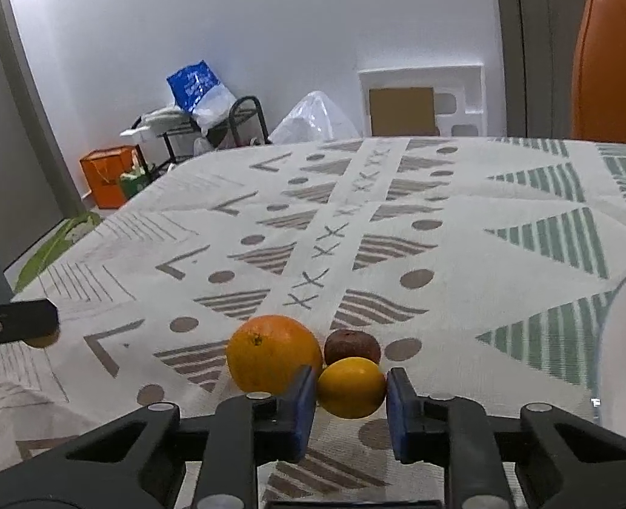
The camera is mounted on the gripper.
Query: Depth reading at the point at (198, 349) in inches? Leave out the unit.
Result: 9.4
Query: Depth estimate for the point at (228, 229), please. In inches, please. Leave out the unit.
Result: 13.8
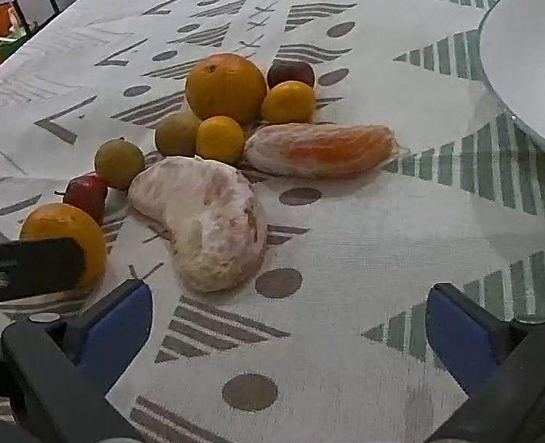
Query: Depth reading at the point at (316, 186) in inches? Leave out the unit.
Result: 9.9
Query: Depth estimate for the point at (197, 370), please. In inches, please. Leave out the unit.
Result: 7.8
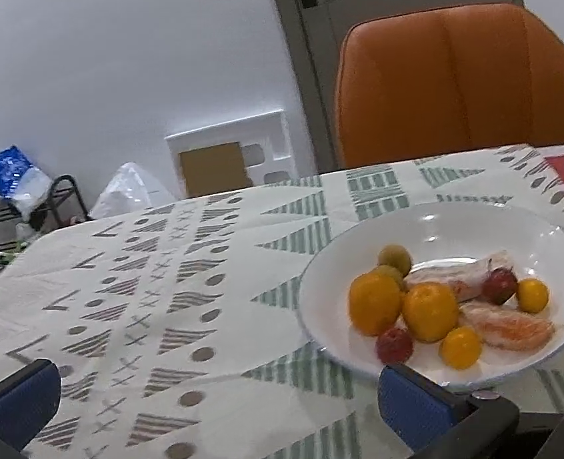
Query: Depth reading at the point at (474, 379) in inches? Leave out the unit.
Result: 9.9
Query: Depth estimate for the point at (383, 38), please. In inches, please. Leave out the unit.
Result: 31.5
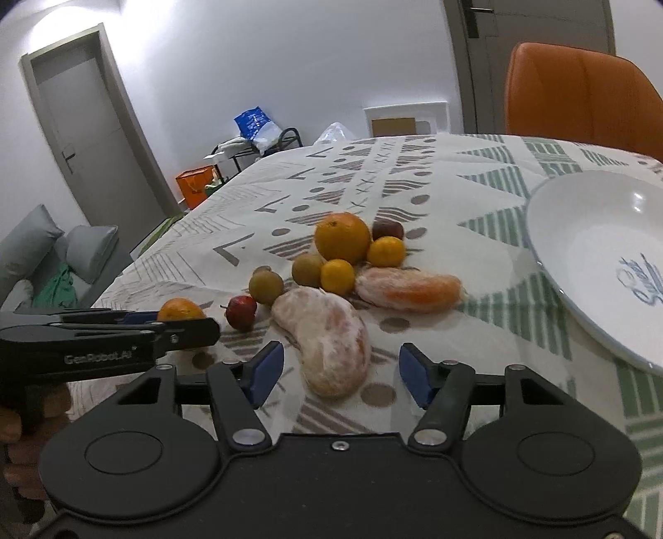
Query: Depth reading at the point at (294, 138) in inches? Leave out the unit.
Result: 70.3
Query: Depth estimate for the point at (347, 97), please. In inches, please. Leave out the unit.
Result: 61.1
